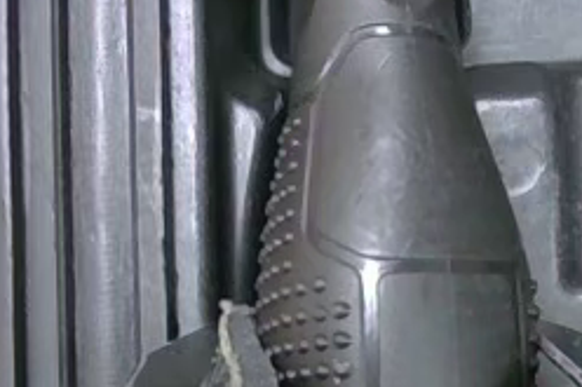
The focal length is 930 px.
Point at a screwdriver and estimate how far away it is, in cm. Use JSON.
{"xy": [393, 284], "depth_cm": 8.4}
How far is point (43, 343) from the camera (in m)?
0.106
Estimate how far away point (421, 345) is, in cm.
8.4
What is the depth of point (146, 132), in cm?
10.4
